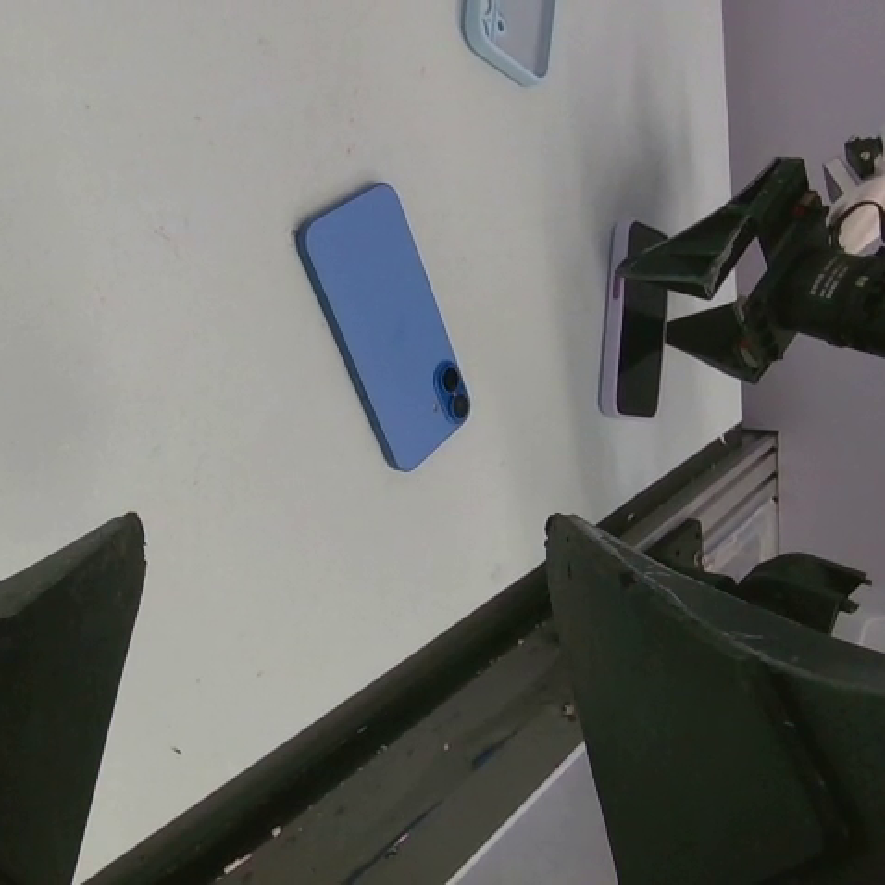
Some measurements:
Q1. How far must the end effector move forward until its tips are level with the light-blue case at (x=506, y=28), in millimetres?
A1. 392 mm.

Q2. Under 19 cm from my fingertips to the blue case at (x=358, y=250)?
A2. Nope.

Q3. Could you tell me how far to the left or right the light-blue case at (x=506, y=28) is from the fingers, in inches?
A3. Right by 4 in.

